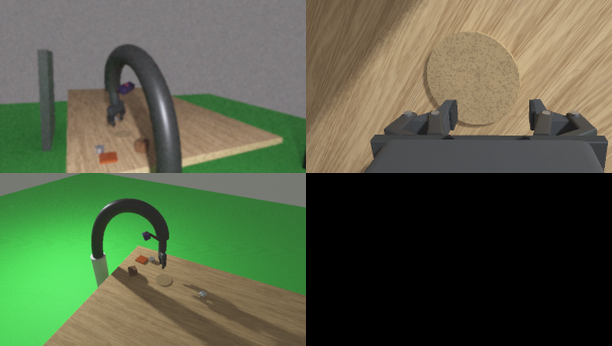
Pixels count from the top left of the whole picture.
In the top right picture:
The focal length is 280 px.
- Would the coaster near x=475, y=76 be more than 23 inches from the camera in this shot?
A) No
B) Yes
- A
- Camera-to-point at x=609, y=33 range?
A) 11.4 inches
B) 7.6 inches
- B
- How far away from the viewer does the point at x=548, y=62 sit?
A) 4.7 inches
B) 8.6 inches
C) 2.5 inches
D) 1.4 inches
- B
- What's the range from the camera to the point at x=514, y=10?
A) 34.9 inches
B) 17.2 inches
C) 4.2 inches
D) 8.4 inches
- D
